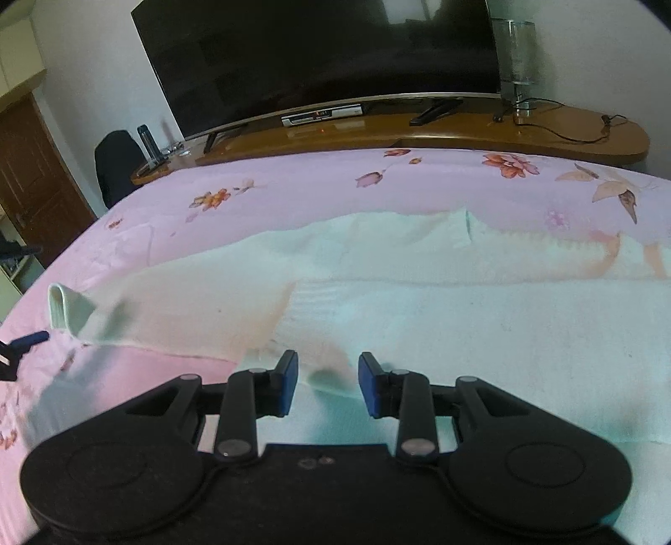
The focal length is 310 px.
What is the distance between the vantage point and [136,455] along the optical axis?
1.85 inches

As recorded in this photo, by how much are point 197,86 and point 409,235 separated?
1095 millimetres

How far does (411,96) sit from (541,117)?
0.36 m

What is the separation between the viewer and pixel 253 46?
72.8 centimetres

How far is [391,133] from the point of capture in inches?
26.49

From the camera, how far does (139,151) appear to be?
1668 mm

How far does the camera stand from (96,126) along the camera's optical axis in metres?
1.66

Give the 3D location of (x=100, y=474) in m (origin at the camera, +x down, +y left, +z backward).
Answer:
(0.036, 0.043, -0.039)

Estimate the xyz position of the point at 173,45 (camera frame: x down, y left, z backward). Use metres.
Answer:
(-0.885, 0.561, -0.781)

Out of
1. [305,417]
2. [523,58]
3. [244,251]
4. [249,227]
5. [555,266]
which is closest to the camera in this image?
[305,417]

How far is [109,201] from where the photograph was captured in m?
1.83

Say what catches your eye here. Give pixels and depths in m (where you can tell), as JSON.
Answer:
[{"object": "dark chair", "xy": [115, 163], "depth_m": 1.663}, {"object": "large dark TV", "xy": [318, 54], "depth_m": 0.695}, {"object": "wooden TV console", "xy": [419, 130], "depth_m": 0.641}, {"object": "cuff", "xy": [62, 306]}, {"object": "pink floral bedsheet", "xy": [318, 184], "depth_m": 0.361}, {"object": "cream knit garment", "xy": [419, 306], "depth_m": 0.195}]

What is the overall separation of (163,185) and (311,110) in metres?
0.53

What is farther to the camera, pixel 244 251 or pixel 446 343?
pixel 244 251

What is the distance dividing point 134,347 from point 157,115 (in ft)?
5.78

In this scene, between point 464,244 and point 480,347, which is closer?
point 480,347

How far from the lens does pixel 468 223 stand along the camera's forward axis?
0.791 ft

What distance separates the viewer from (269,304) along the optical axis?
0.766 ft
